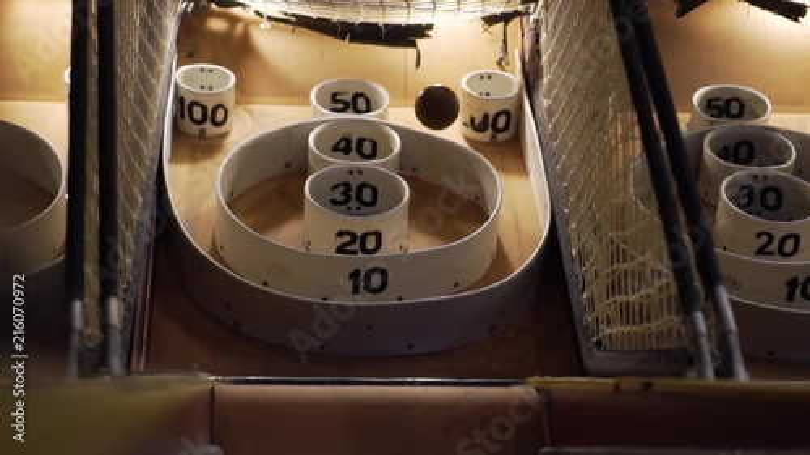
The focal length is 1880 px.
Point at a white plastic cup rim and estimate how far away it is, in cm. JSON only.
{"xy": [368, 172], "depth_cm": 309.3}
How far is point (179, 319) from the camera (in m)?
2.975
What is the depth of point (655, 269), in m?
2.565
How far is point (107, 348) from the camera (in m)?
2.327
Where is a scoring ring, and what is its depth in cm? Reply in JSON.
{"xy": [353, 267], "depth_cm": 289.5}
